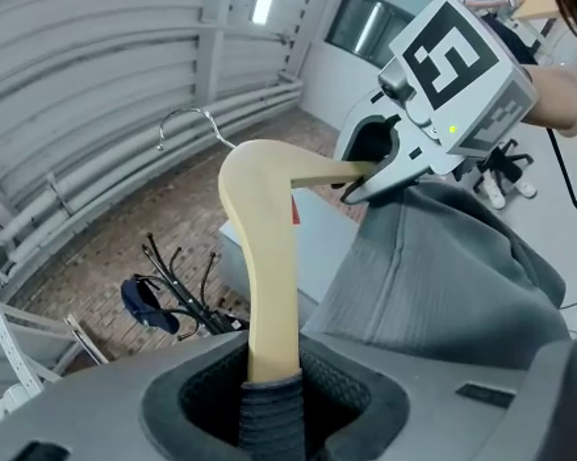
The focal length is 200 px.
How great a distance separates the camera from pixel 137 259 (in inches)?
42.31

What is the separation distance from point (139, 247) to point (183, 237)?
1.018 ft

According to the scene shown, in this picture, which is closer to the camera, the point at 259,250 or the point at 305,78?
the point at 259,250

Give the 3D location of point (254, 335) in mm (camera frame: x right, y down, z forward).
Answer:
(-14, 46, 79)

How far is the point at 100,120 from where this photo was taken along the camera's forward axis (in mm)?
990

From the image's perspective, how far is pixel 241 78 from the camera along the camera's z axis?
82.91 inches

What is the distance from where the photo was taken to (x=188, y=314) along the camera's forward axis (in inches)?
24.24

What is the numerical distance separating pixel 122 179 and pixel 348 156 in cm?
157.9

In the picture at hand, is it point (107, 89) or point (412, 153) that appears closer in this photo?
point (412, 153)

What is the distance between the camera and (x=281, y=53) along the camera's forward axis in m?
2.442

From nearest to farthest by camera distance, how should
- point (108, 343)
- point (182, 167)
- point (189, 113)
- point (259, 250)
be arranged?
1. point (259, 250)
2. point (108, 343)
3. point (189, 113)
4. point (182, 167)

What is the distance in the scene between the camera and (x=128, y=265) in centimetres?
102.7

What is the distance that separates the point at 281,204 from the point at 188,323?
47.39 inches

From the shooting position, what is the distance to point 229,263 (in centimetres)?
90.9

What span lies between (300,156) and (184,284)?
4.080 feet

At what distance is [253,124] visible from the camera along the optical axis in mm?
2402

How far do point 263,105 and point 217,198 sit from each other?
1.520 metres

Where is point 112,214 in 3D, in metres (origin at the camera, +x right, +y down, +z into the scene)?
(-1.303, -0.128, 1.150)

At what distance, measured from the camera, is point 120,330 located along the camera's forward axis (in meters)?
0.821

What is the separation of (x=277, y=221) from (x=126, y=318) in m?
1.304

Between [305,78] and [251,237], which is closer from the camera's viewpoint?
[251,237]

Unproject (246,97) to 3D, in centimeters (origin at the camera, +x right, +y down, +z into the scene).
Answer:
(-42.2, -142.8, 186.9)

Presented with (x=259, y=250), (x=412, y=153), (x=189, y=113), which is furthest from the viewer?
(x=189, y=113)
